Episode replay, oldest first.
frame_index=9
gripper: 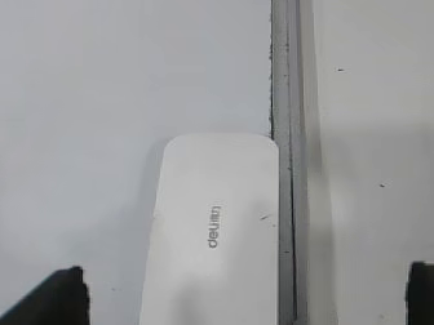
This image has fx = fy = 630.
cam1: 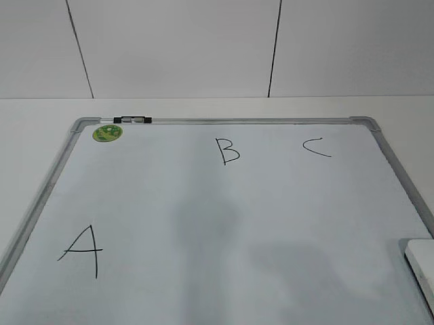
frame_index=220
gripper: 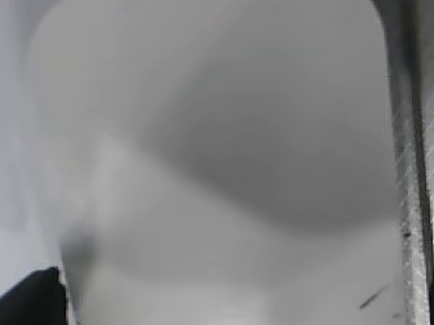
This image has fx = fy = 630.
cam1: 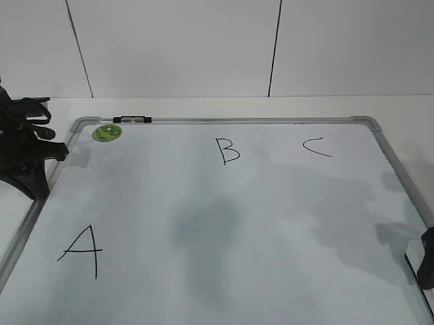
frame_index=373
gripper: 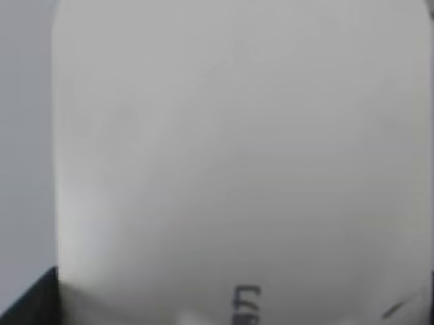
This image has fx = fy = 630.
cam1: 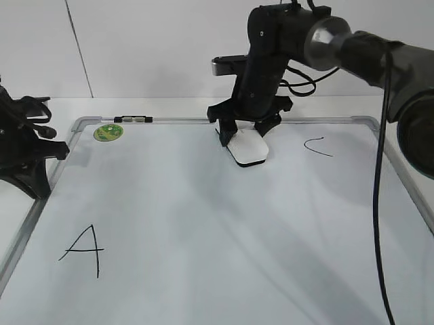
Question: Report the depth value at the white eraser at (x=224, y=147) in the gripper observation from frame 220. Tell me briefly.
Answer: Around 10.8 cm.

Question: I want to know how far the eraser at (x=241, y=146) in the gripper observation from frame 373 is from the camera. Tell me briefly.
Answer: Roughly 10.0 cm from the viewpoint.

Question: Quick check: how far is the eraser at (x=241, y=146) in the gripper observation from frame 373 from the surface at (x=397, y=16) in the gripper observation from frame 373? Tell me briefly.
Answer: approx 3.1 cm

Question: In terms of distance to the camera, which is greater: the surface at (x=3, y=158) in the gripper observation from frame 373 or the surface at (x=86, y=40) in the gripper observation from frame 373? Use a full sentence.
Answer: I think the surface at (x=3, y=158) in the gripper observation from frame 373.

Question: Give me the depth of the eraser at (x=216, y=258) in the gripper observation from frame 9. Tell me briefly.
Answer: Estimated at 28.9 cm.

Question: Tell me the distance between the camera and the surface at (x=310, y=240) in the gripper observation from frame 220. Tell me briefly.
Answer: 10.8 cm.

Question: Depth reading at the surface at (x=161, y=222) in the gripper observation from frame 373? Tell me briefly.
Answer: About 10.1 cm from the camera.

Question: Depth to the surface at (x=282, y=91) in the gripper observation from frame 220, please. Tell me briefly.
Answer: Estimated at 10.5 cm.

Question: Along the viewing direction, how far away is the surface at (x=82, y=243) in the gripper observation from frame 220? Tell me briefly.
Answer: 11.5 cm.

